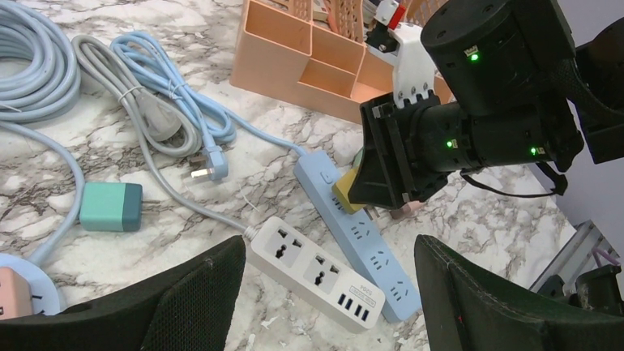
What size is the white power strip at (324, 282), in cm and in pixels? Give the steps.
Actual size ≈ 15.7 cm
Edges: (256, 235), (377, 319)
Apparent size = √((377 - 256)² + (319 - 235)²) = 147 px
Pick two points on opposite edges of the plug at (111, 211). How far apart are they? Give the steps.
Actual size ≈ 4.5 cm
Edges: (111, 182), (111, 231)
Apparent size = 231 - 182 = 49 px
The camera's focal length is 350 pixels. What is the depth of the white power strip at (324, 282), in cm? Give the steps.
Distance from the camera = focal length × actual size / apparent size = 350 × 15.7 / 147 = 37.4 cm
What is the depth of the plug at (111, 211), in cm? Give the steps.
Distance from the camera = focal length × actual size / apparent size = 350 × 4.5 / 49 = 32.1 cm
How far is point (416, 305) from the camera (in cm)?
41.4
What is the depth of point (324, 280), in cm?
37.1
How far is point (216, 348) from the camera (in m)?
0.115
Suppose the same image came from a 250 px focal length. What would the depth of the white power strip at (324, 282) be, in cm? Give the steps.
Distance from the camera = focal length × actual size / apparent size = 250 × 15.7 / 147 = 26.7 cm
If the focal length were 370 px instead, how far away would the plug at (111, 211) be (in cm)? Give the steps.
Distance from the camera = focal length × actual size / apparent size = 370 × 4.5 / 49 = 34.0 cm
